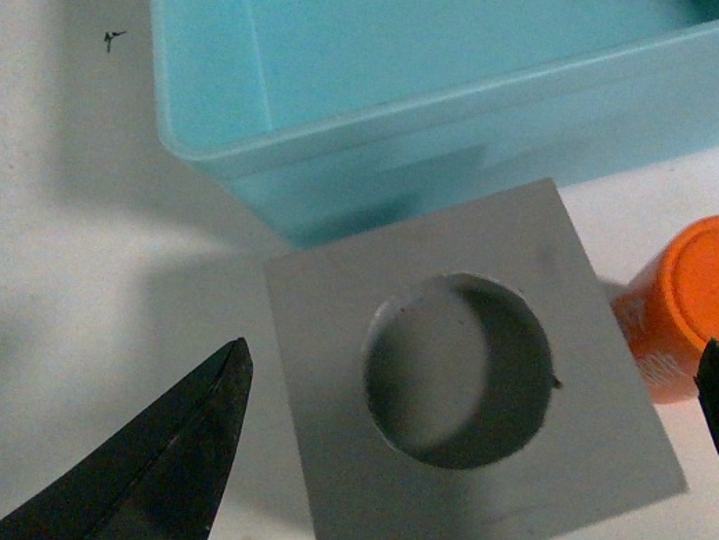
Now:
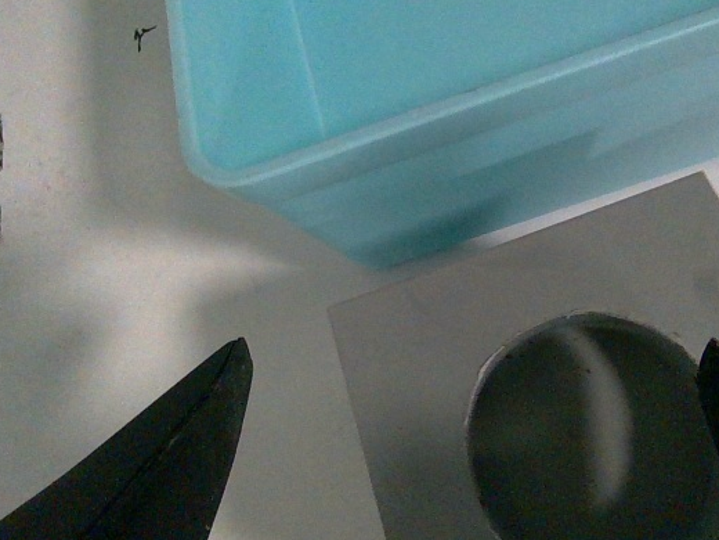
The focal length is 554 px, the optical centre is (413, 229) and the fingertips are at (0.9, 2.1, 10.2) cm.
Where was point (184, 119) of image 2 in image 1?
[160, 101]
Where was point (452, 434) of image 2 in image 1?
[353, 359]
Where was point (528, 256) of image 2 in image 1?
[419, 230]
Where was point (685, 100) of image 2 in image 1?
[559, 126]
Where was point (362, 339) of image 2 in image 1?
[290, 287]
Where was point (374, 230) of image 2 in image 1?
[308, 213]
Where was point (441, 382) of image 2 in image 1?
[347, 320]
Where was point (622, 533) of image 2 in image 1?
[475, 438]
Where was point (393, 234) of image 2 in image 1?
[323, 219]
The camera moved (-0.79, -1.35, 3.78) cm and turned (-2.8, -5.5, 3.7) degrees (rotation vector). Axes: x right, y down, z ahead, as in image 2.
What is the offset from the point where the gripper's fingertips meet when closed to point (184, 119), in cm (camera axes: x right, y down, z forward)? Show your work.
Match in image 1: (160, 101)
Lens distortion: small
With the camera's turn undone = (160, 101) rotated by (2.8, 5.5, -3.7) degrees = (211, 92)
Disparity in x = 211 - 184 = 27 px
Pixels from centre = 211 - 413 = -202 px
Depth = (focal length * move right - pixels from centre * move ahead) / disparity = (554 * (-0.79) - (-202) * 3.78) / 27 = (-437.66 - (-763.56)) / 27 = 325.9 / 27 = 12.1 cm
Right of the camera = (x - centre x) * depth / focal length = (184 - 413) * 12.1 / 554 = -5.0 cm
Down from the camera = (y - centre y) * depth / focal length = (119 - 229) * 12.1 / 554 = -2.4 cm
Offset = (right, down, depth) - fingertips = (-5.0, -2.4, 12.1) - (0.9, 2.1, 10.2) = (-5.9, -4.5, 1.9) cm
Between the fingers? no
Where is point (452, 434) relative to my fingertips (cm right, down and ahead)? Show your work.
Match in image 1: (353, 359)
Lens distortion: small
With the camera's turn undone = (353, 359) rotated by (2.8, 5.5, -3.7) degrees = (414, 332)
Disparity in y = 332 - 434 = -102 px
Pixels from centre = 332 - 229 = 103 px
Depth = (focal length * move down - pixels from centre * move ahead) / disparity = (554 * (-1.35) - 103 * 3.78) / (-102) = (-747.9 - 389.34) / (-102) = -1137.24 / (-102) = 11.1 cm
Right of the camera = (x - centre x) * depth / focal length = (452 - 413) * 11.1 / 554 = 0.8 cm
Down from the camera = (y - centre y) * depth / focal length = (434 - 229) * 11.1 / 554 = 4.1 cm
Offset = (right, down, depth) - fingertips = (0.8, 4.1, 11.1) - (0.9, 2.1, 10.2) = (-0.1, 2.0, 0.9) cm
Between the fingers? no
